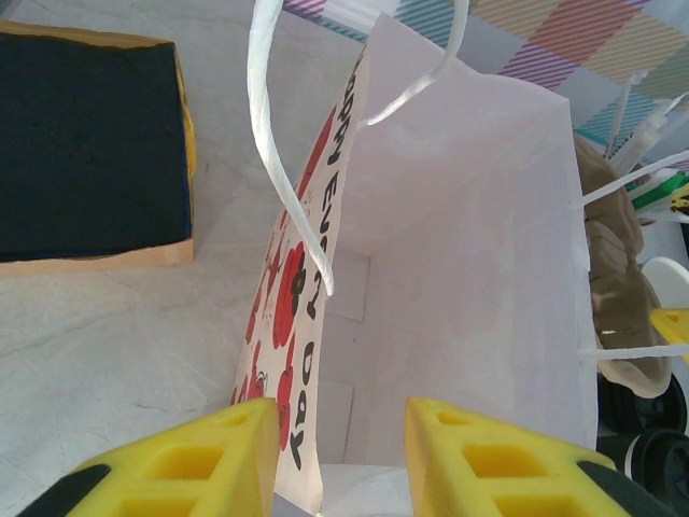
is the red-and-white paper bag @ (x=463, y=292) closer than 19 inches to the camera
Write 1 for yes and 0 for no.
1
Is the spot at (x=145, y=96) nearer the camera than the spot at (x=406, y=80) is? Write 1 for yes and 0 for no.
0
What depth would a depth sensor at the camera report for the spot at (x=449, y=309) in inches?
approx. 11.0 inches
